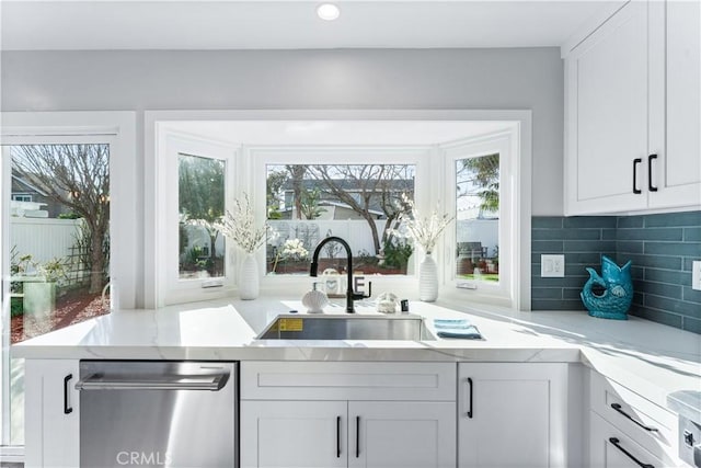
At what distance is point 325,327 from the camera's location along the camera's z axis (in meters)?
1.89

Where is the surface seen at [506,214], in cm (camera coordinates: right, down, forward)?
(86, -11, 204)

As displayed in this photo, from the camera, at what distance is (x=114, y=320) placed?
1.72m

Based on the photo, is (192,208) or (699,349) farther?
(192,208)

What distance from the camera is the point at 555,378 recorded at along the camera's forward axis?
1.36 meters

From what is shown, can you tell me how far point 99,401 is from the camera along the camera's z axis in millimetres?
1383

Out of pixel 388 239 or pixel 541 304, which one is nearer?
pixel 541 304

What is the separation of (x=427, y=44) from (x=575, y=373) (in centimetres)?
164

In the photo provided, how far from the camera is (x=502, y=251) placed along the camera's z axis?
206 centimetres

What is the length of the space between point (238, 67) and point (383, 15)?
80 cm

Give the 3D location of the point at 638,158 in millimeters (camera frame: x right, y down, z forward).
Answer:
(1086, -285, 1393)

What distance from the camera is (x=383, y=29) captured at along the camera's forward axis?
5.81 feet

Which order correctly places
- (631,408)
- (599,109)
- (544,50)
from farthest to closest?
1. (544,50)
2. (599,109)
3. (631,408)

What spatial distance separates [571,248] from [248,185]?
1906 millimetres

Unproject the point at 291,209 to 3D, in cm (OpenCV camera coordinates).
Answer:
(-38, -16, 240)

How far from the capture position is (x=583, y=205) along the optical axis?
1762 mm

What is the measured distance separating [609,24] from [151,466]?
2544mm

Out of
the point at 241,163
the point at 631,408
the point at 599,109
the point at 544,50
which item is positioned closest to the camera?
the point at 631,408

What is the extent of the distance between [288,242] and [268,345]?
1.08 m

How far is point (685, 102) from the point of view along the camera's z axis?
120cm

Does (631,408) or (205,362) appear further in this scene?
(205,362)

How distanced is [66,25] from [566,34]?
2.42m

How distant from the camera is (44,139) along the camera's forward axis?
6.58 ft
